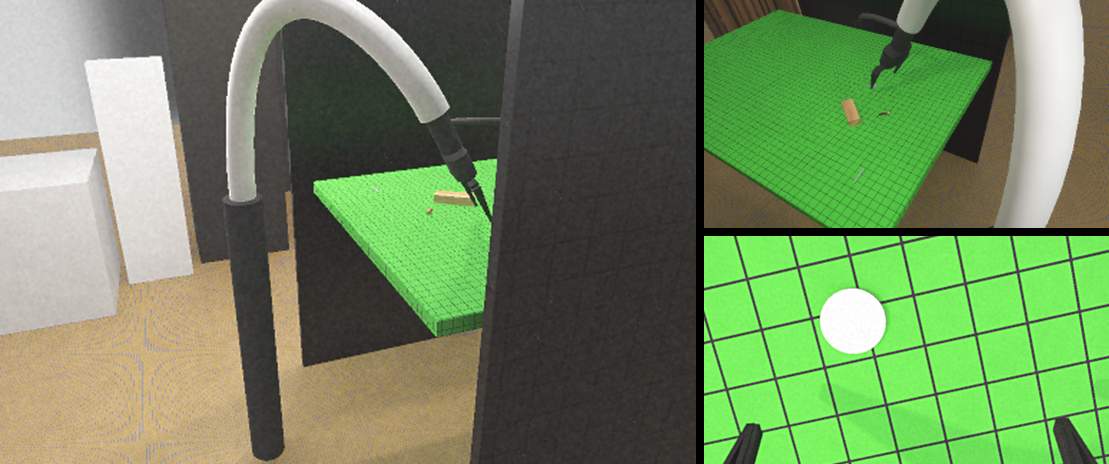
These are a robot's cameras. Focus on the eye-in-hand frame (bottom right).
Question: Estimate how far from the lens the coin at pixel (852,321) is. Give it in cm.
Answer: 17.0 cm

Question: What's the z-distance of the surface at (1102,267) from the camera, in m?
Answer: 0.169 m

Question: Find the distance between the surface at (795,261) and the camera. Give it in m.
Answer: 0.168 m

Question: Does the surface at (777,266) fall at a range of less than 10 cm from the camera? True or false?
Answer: False

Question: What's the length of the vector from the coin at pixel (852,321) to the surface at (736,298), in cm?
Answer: 4.1 cm

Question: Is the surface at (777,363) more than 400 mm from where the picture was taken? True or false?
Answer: False

